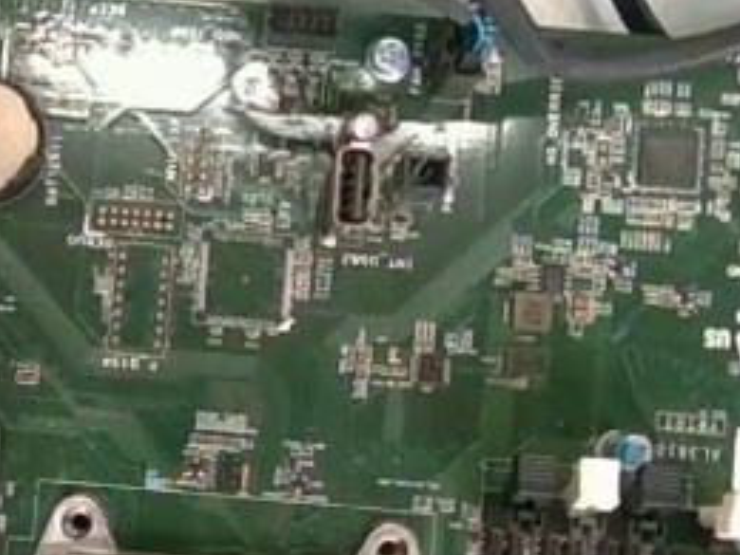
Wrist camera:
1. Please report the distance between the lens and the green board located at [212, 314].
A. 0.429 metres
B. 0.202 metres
B.
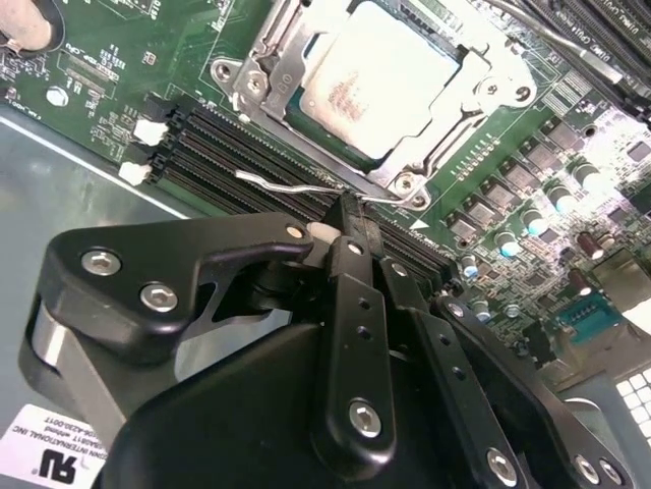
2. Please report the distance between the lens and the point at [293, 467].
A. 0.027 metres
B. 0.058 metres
B.
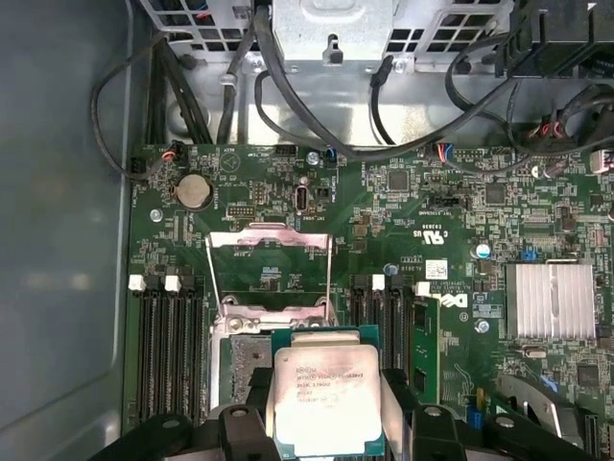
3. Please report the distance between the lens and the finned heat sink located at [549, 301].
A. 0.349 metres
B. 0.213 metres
B.
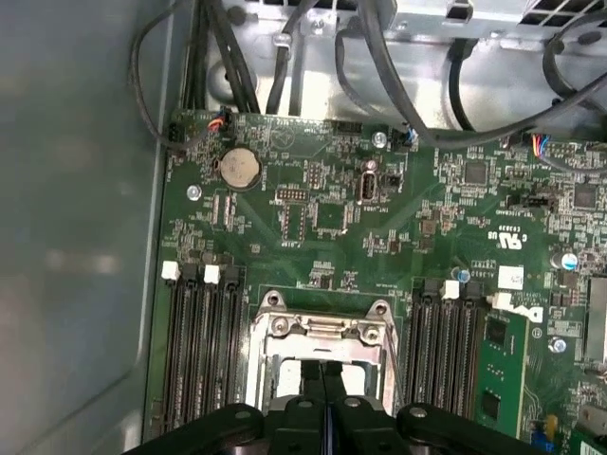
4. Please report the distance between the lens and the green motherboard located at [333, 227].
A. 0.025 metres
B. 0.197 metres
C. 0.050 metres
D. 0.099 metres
B.
